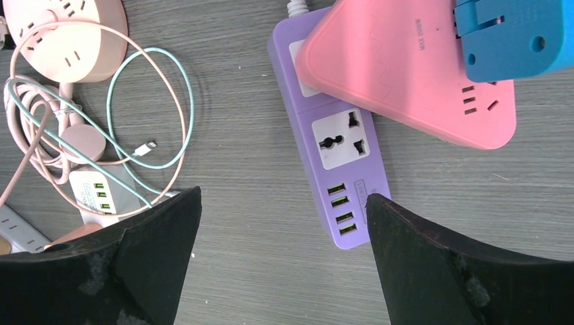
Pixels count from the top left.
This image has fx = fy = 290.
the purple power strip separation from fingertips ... 0.066 meters
